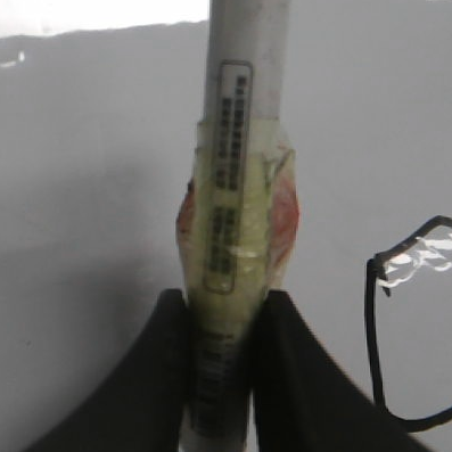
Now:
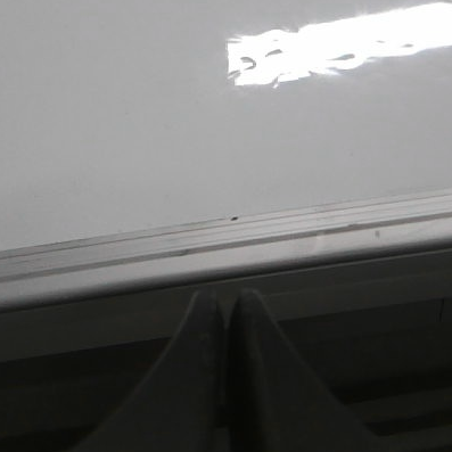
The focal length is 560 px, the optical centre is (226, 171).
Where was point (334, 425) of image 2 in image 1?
on the gripper
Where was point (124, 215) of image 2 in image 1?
out of view
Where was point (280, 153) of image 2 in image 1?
out of view
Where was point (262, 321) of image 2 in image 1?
on the gripper
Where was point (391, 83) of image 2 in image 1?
out of view
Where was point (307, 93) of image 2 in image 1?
out of view
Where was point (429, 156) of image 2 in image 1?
out of view
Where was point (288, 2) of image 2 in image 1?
out of view
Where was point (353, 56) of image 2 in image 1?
out of view
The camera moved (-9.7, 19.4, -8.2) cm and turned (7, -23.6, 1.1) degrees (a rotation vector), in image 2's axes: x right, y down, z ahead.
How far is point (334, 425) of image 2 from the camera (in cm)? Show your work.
In image 1: it moves with the camera, so can't triangulate
Depth by eye ≈ 7.0 cm
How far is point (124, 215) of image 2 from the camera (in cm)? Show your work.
In image 1: out of view, so can't triangulate
Depth by eye ≈ 20.2 cm
